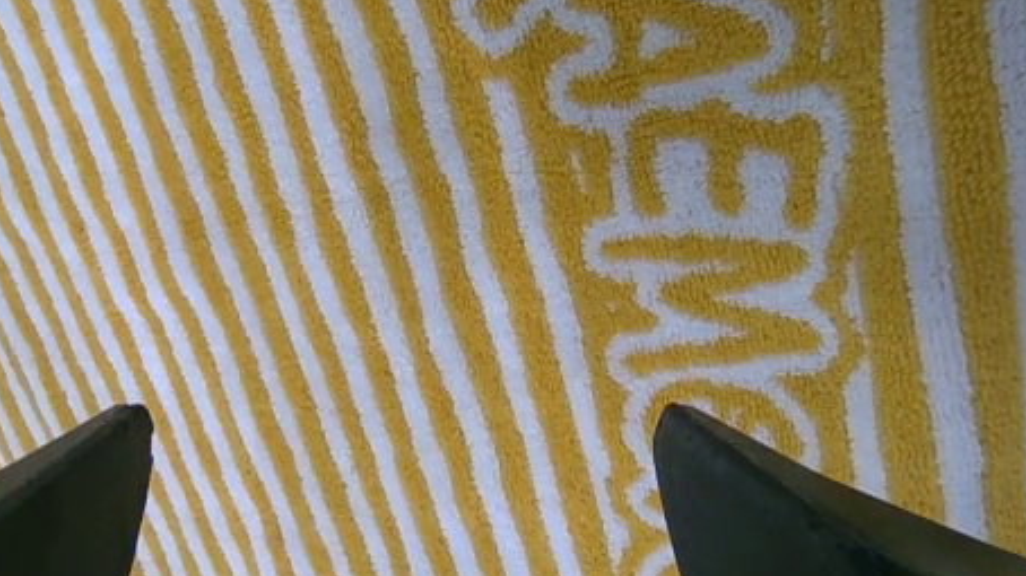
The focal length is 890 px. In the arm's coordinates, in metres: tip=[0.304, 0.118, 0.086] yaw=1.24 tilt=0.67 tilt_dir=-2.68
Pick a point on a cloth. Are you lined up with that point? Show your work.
Cloth: at (410, 120)
Where the gripper would land if lowered straight down: (551, 285)
Gap right in the image ≈ -0.036 m
Gap up in the image ≈ 0.035 m
Image right, in the arm's axes = (cos(yaw), sin(yaw)) = (cos(1.24), sin(1.24)) = (0.325, 0.946)
Image up, in the arm's axes = (-sin(yaw), cos(yaw)) = (-0.946, 0.325)
Move = gap right × image right + gap up × image up = -0.036 × (0.325, 0.946) + 0.035 × (-0.946, 0.325) = (-0.045, -0.023) m
New position = tip + move = (0.304, 0.118) + (-0.045, -0.023) = (0.259, 0.095) m
Distance to move = √((-0.045)² + (-0.023)²) = 0.051 m
Lined up (within 0.02 m)? 0.051 ≥ 0.02, so no
